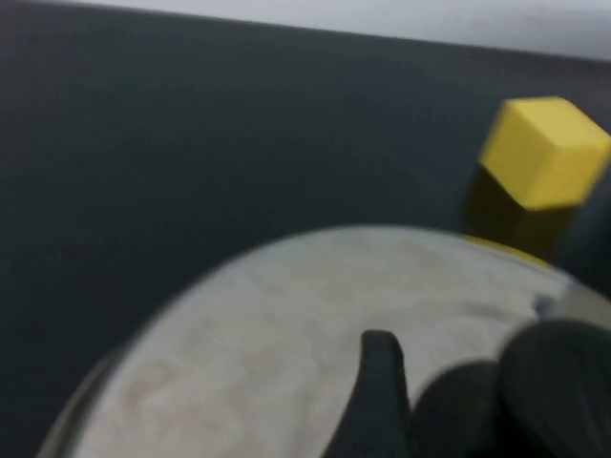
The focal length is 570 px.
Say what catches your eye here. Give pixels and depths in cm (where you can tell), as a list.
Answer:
- lid (286, 316)
- knob (558, 383): 10.8 cm

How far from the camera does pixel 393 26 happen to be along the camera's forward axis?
415mm

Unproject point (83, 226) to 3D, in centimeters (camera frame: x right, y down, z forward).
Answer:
(-8.2, -0.4, 21.7)

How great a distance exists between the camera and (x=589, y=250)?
0.883 feet

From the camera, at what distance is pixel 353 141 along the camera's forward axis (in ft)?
0.992

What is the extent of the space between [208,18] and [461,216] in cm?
22.4

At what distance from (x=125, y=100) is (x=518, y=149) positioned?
0.196 metres

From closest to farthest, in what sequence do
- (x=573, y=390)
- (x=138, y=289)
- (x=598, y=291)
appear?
1. (x=573, y=390)
2. (x=138, y=289)
3. (x=598, y=291)

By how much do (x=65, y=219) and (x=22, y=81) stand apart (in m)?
0.108

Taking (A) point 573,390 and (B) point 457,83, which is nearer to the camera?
(A) point 573,390

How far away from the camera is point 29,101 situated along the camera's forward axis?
0.272 meters

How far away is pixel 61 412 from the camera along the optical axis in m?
0.160

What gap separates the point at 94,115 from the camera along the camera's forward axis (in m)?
0.274

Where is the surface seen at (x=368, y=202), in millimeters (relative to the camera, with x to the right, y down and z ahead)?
(30, -16, 264)

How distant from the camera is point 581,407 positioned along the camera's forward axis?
0.342 ft

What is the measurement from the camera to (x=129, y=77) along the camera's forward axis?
0.307 m

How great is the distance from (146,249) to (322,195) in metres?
0.085

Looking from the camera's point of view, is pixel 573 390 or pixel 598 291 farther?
pixel 598 291
